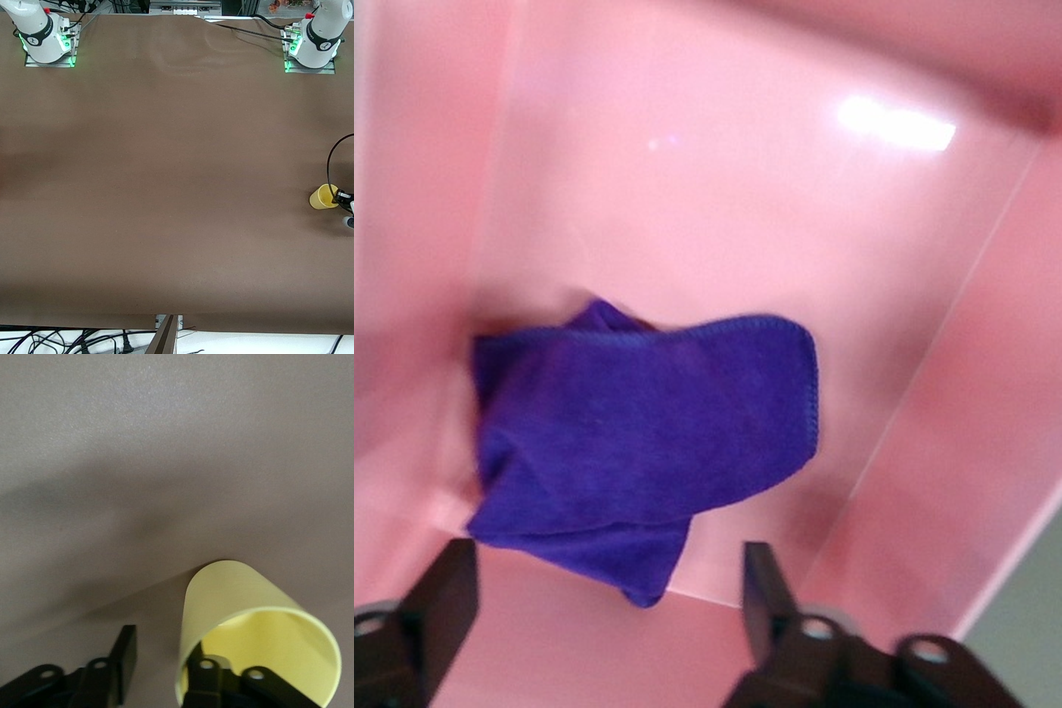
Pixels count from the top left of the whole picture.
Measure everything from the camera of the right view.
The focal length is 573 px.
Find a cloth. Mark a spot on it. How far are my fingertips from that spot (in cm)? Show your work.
Where the fingertips would meet: at (614, 564), depth: about 16.4 cm
Cloth: at (642, 434), depth: about 26.5 cm
Ahead = object depth - fingertip depth = 26.5 - 16.4 = 10.1 cm
Right of the fingertips: about 0.6 cm
Down from the fingertips: about -2.4 cm
Distance = sqrt(ahead^2 + right^2 + down^2) = sqrt(10.1^2 + 0.6^2 + (-2.4)^2) = 10.4 cm
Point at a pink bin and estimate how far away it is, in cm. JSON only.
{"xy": [944, 369], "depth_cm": 26.1}
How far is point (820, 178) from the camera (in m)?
0.244
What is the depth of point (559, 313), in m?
0.272
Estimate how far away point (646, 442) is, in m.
0.267
